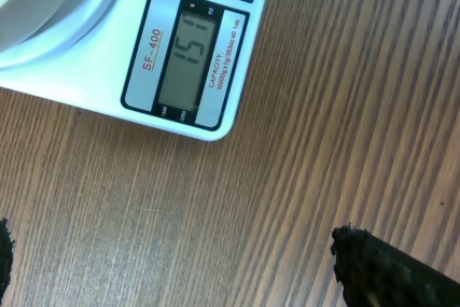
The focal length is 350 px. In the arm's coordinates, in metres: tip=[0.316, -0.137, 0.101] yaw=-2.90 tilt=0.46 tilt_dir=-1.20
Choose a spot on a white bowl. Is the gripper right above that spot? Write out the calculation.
White bowl: at (16, 16)
Spot straight below the gripper: (192, 178)
Error right in the image ≈ -0.056 m
Error up in the image ≈ 0.067 m
Image right, in the arm's axes = (cos(yaw), sin(yaw)) = (cos(-2.90), sin(-2.90)) = (-0.971, -0.239)
Image up, in the arm's axes = (-sin(yaw), cos(yaw)) = (0.239, -0.971)
Move = error right × image right + error up × image up = -0.056 × (-0.971, -0.239) + 0.067 × (0.239, -0.971) = (0.070, -0.052) m
Target = tip + move = (0.316, -0.137) + (0.070, -0.052) = (0.386, -0.189) m
Length of the move = √(0.070² + (-0.052)²) = 0.087 m
Lined up (within 0.02 m)? 0.087 ≥ 0.02, so no
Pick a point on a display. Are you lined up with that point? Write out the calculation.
Display: at (192, 49)
Spot straight below the gripper: (192, 178)
Error right in the image ≈ 0.000 m
Error up in the image ≈ 0.072 m
Image right, in the arm's axes = (cos(yaw), sin(yaw)) = (cos(-2.90), sin(-2.90)) = (-0.971, -0.239)
Image up, in the arm's axes = (-sin(yaw), cos(yaw)) = (0.239, -0.971)
Move = error right × image right + error up × image up = 0.000 × (-0.971, -0.239) + 0.072 × (0.239, -0.971) = (0.017, -0.070) m
Target = tip + move = (0.316, -0.137) + (0.017, -0.070) = (0.333, -0.207) m
Length of the move = √(0.017² + (-0.070)²) = 0.072 m
Lined up (within 0.02 m)? 0.072 ≥ 0.02, so no
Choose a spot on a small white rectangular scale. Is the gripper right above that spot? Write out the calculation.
Small white rectangular scale: at (153, 70)
Spot straight below the gripper: (192, 178)
Error right in the image ≈ -0.021 m
Error up in the image ≈ 0.061 m
Image right, in the arm's axes = (cos(yaw), sin(yaw)) = (cos(-2.90), sin(-2.90)) = (-0.971, -0.239)
Image up, in the arm's axes = (-sin(yaw), cos(yaw)) = (0.239, -0.971)
Move = error right × image right + error up × image up = -0.021 × (-0.971, -0.239) + 0.061 × (0.239, -0.971) = (0.035, -0.054) m
Target = tip + move = (0.316, -0.137) + (0.035, -0.054) = (0.351, -0.191) m
Length of the move = √(0.035² + (-0.054)²) = 0.064 m
Lined up (within 0.02 m)? 0.064 ≥ 0.02, so no
